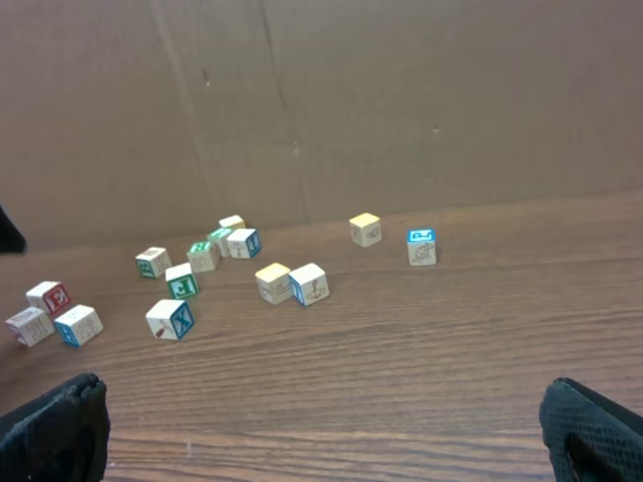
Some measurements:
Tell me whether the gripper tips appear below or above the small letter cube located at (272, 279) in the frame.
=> below
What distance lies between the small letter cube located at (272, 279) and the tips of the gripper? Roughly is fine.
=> ~38 centimetres
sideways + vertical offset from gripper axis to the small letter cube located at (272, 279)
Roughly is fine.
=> left 7 centimetres, down 16 centimetres
